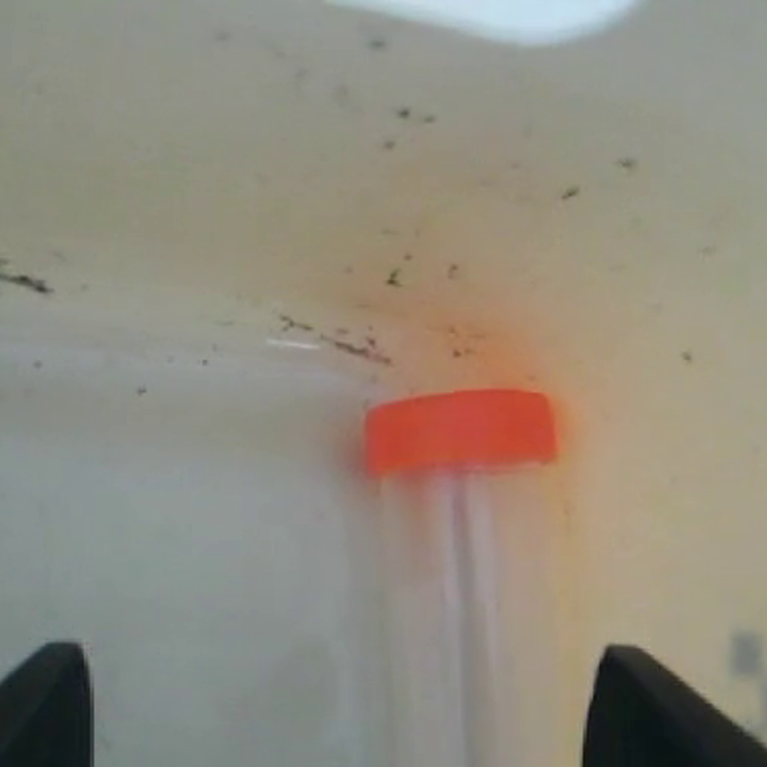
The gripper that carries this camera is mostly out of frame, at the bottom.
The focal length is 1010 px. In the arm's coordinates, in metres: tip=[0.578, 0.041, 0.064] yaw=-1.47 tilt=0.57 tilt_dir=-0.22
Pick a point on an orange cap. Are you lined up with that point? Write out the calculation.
Orange cap: pixel (459, 430)
Spot straight below the gripper: (280, 689)
Error right in the picture ≈ 0.029 m
Error up in the picture ≈ 0.047 m
Picture right, in the arm's axes = (cos(yaw), sin(yaw)) = (cos(-1.47), sin(-1.47)) = (0.101, -0.995)
Picture up, in the arm's axes = (-sin(yaw), cos(yaw)) = (0.995, 0.101)
Move = error right × picture right + error up × picture up = 0.029 × (0.101, -0.995) + 0.047 × (0.995, 0.101) = (0.050, -0.024) m
Goal = tip + move = (0.578, 0.041) + (0.050, -0.024) = (0.628, 0.017) m
Distance to move = √(0.050² + (-0.024)²) = 0.055 m
Lined up (within 0.02 m)? 0.055 ≥ 0.02, so no
